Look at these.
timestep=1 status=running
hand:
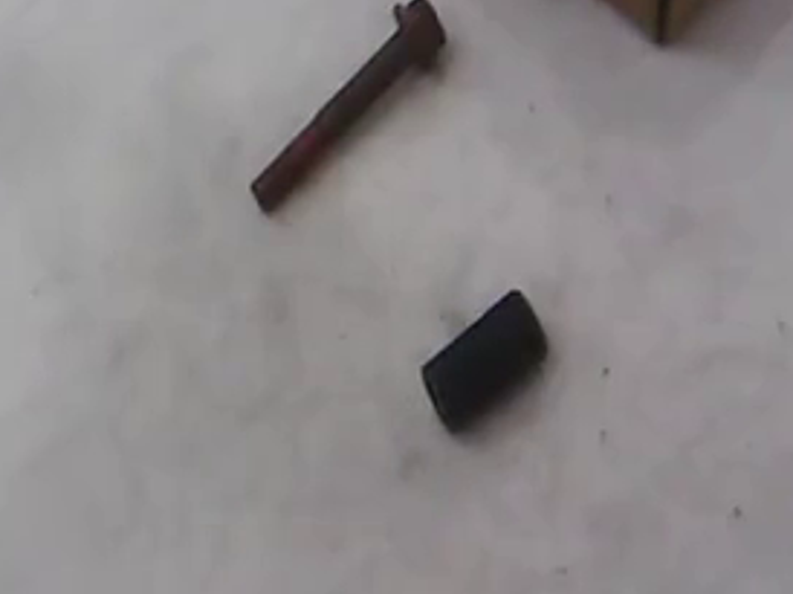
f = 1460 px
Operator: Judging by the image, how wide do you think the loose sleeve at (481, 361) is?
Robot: 2.0 cm
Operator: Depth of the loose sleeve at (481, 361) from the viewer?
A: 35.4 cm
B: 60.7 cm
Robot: A
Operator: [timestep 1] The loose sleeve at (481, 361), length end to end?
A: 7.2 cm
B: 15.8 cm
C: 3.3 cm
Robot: C
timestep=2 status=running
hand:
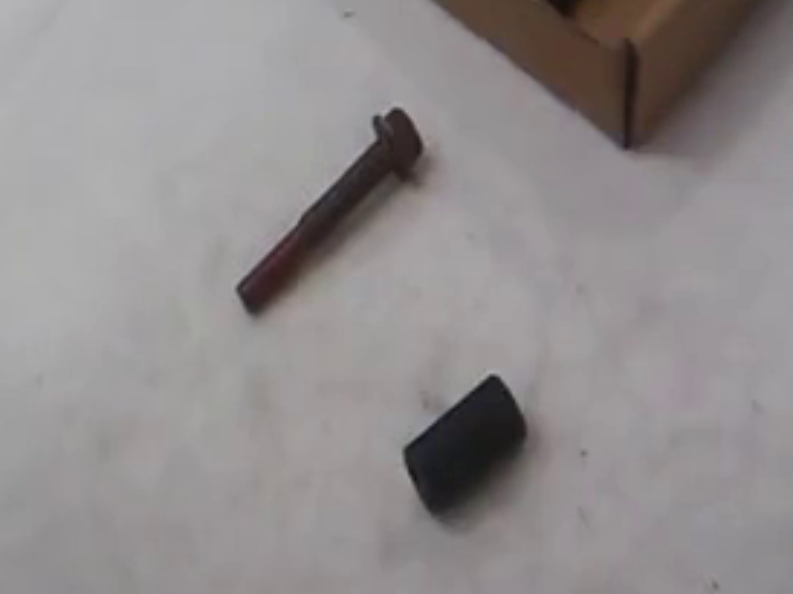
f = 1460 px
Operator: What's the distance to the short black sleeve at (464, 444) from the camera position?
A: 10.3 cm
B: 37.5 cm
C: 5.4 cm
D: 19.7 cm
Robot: B
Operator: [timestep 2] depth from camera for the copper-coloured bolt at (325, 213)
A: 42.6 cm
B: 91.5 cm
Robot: A
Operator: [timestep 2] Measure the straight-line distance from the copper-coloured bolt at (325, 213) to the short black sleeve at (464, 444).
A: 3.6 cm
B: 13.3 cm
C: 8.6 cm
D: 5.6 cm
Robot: C
